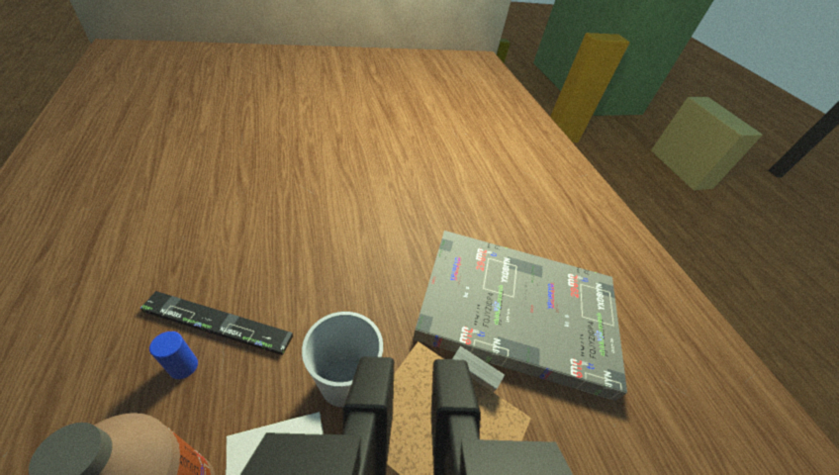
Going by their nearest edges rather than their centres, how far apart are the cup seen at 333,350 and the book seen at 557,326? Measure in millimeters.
About 60 mm
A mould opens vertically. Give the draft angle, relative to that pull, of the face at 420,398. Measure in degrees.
About 90 deg
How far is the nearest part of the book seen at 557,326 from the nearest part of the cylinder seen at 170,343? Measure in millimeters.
About 221 mm
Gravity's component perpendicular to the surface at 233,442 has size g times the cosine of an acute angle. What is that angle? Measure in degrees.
About 0 deg
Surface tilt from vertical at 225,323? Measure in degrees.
About 90 deg
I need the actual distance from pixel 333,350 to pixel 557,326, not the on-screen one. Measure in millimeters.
About 254 mm
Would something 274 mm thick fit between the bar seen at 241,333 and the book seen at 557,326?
No
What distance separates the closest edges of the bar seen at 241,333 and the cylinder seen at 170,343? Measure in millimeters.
About 27 mm
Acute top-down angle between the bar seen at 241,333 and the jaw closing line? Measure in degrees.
About 13 deg
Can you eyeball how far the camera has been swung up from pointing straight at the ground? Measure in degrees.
About 43 deg
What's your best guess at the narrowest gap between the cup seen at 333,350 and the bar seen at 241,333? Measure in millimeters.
About 47 mm
